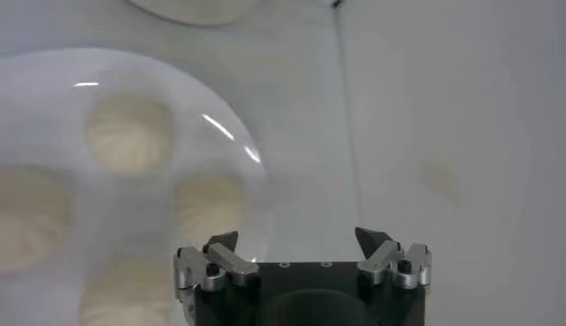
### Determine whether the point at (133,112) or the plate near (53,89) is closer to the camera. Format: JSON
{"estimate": "plate near (53,89)"}

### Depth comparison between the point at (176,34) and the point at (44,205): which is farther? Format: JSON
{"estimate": "point at (176,34)"}

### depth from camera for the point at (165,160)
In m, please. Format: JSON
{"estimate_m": 0.321}

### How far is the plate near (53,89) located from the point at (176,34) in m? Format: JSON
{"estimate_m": 0.155}

